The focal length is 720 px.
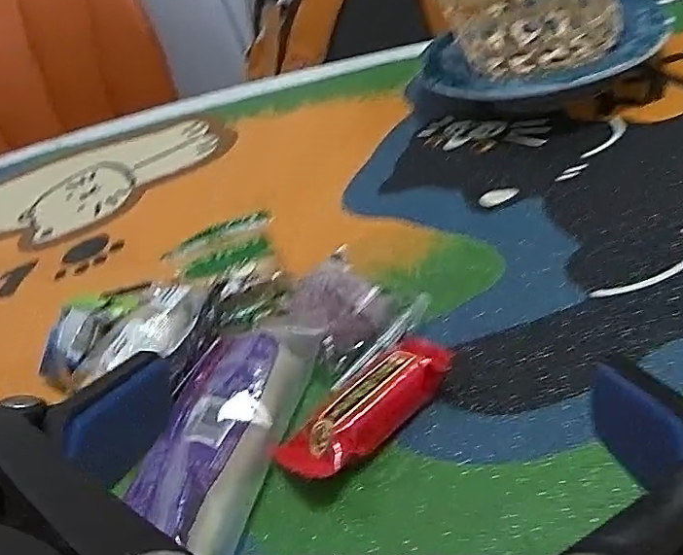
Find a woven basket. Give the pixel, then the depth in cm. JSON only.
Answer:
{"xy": [537, 2], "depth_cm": 35.2}

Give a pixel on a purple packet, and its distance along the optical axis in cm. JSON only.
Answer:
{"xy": [211, 439], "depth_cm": 24.2}

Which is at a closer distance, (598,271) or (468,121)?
(598,271)

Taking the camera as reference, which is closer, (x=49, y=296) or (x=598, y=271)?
(x=598, y=271)

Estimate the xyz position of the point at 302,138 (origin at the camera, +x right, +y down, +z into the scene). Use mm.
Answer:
(-27, -93, 481)

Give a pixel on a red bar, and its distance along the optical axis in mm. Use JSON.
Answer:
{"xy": [366, 407], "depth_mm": 245}

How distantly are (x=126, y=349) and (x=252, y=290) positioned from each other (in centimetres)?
7.3

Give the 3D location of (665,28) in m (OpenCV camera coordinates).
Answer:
(0.186, -0.139, 0.370)

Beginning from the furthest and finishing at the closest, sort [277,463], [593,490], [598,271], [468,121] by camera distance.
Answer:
1. [468,121]
2. [598,271]
3. [277,463]
4. [593,490]

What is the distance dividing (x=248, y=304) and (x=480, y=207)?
12.0cm

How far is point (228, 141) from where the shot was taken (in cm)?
52.6

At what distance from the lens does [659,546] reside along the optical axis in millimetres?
61

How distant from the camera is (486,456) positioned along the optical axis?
0.232 metres

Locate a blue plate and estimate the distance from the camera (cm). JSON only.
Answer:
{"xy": [644, 31], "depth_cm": 37.4}

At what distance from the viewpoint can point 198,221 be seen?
1.429ft

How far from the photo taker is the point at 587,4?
1.172ft

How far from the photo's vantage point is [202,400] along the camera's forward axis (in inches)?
10.03

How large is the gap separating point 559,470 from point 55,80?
1.170m

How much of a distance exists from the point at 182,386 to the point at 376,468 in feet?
0.262

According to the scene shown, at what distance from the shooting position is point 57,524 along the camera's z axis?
66 millimetres

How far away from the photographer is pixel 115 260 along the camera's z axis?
1.427ft
